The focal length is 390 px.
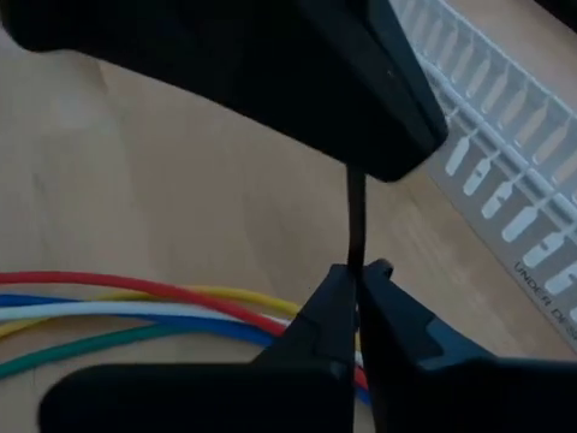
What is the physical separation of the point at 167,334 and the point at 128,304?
2.0cm

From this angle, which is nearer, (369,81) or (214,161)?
(369,81)

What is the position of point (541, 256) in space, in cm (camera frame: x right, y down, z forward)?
(10.7, 1.7, 15.8)

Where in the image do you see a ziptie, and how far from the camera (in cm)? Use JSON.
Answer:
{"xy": [354, 267], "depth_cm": 10.3}

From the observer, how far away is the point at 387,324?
71mm

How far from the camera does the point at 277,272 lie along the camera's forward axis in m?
0.18

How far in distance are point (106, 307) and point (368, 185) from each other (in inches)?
5.26

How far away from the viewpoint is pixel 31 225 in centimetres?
18.7

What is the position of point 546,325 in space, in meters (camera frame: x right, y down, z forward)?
(0.115, 0.048, 0.166)

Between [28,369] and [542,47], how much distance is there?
0.37 metres

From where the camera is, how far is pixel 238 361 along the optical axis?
15.6cm

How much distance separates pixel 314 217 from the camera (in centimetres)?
19.4

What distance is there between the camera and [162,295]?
166mm

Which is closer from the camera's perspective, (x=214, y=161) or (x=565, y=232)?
(x=565, y=232)

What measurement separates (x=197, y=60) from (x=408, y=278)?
139 mm

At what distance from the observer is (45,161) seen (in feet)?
0.68

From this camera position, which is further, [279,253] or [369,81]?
[279,253]

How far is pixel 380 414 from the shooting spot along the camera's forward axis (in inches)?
3.08
